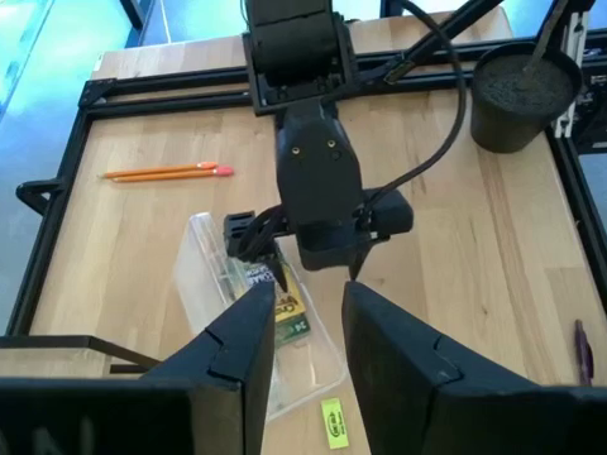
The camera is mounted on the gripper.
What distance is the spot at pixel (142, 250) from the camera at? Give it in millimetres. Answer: Its depth is about 570 mm.
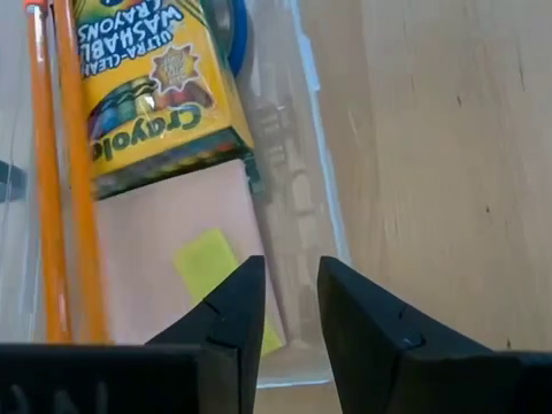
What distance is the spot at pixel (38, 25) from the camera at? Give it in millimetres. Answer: Its depth is about 161 mm.
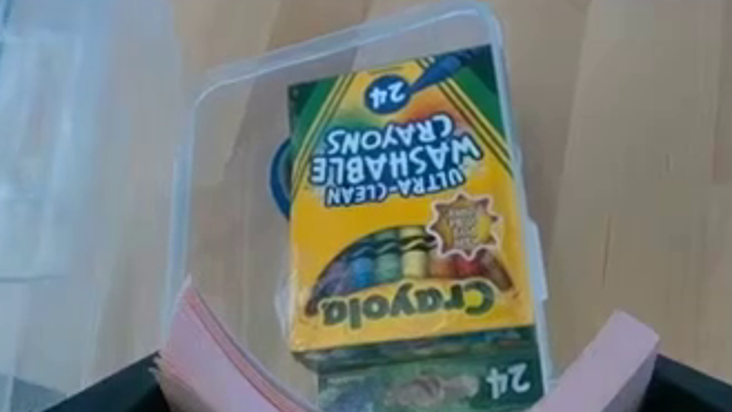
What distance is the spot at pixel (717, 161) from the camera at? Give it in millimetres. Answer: Its depth is about 236 mm.
